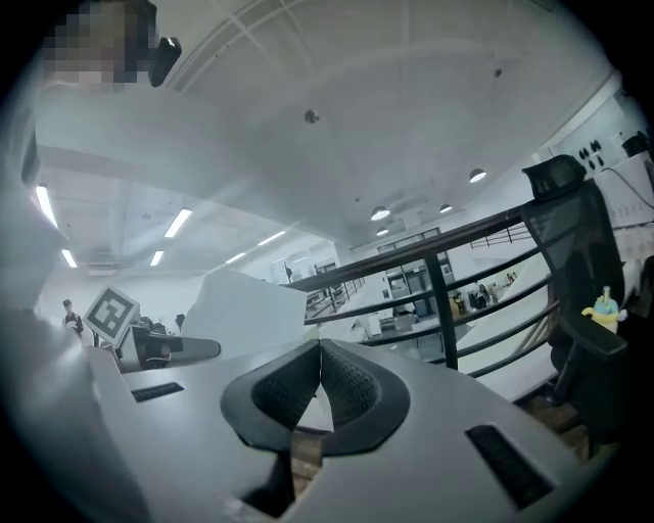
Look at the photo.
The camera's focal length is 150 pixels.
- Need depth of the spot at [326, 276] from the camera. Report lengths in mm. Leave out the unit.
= 765
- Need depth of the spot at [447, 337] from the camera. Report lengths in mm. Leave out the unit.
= 584
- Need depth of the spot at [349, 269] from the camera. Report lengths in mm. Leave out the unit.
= 734
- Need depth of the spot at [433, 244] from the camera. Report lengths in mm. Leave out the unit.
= 609
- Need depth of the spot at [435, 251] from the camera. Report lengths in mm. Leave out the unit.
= 619
